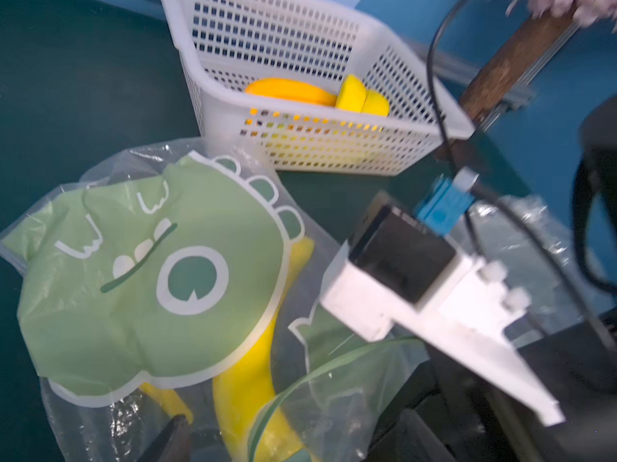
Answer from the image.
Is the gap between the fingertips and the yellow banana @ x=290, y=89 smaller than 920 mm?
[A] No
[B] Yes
B
